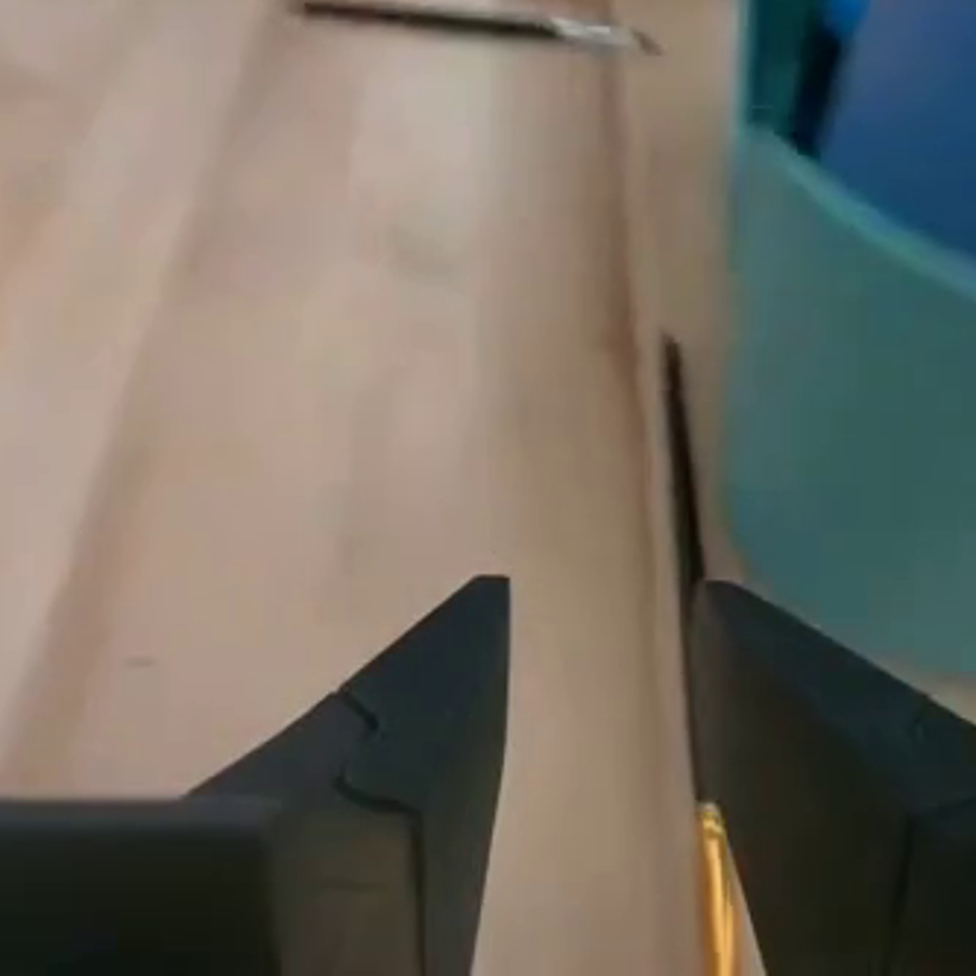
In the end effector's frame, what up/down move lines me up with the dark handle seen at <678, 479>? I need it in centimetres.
The TCP, moving up or down in the gripper frame to center on the dark handle seen at <678, 479>, needs to go 3.4 cm down.
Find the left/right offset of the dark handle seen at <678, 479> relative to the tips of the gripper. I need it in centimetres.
The side offset from the fingertips to the dark handle seen at <678, 479> works out to 2.6 cm to the right.
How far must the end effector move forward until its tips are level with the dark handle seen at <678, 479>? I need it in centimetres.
In the gripper's forward direction, the gap from the tips to the dark handle seen at <678, 479> measures 12.7 cm.
